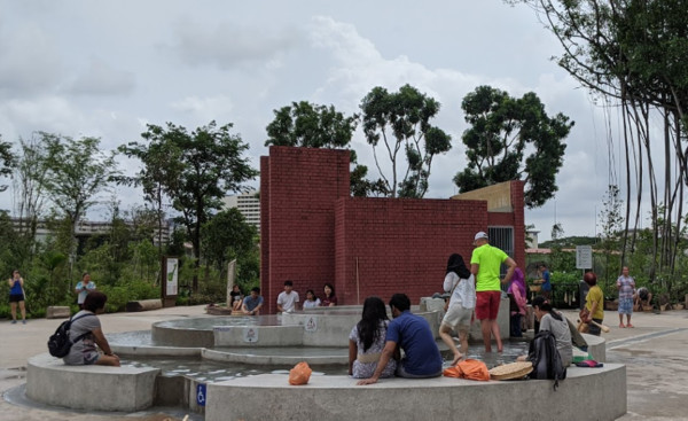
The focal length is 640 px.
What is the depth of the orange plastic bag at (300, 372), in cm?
573.0
